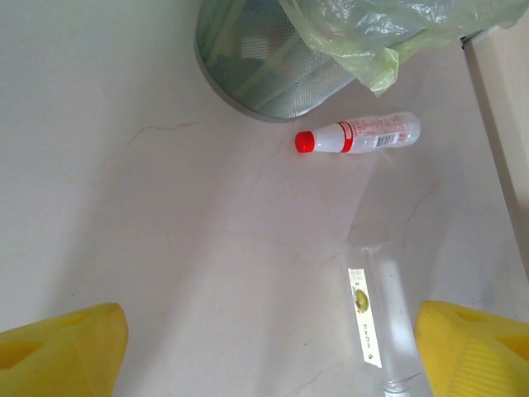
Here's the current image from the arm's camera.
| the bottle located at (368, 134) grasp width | 2 in. |
